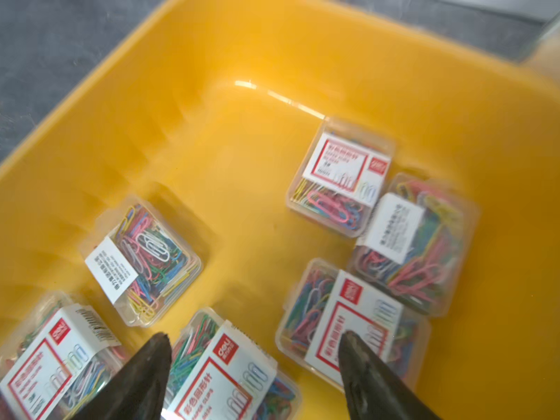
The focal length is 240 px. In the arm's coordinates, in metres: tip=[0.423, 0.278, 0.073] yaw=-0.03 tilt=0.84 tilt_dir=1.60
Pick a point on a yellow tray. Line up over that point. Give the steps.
Yellow tray: pixel (190, 121)
Where the gripper would land: (261, 331)
Gap right in the image ≈ -0.060 m
Gap up in the image ≈ 0.149 m
Image right, in the arm's axes = (cos(yaw), sin(yaw)) = (cos(-0.03), sin(-0.03)) = (1.000, -0.030)
Image up, in the arm's axes = (-sin(yaw), cos(yaw)) = (0.030, 1.000)
Move = gap right × image right + gap up × image up = -0.060 × (1.000, -0.030) + 0.149 × (0.030, 1.000) = (-0.056, 0.151) m
New position = tip + move = (0.423, 0.278) + (-0.056, 0.151) = (0.367, 0.429) m
Distance to move = √((-0.056)² + 0.151²) = 0.161 m
Lined up already (within 0.02 m)? 0.161 ≥ 0.02, so no
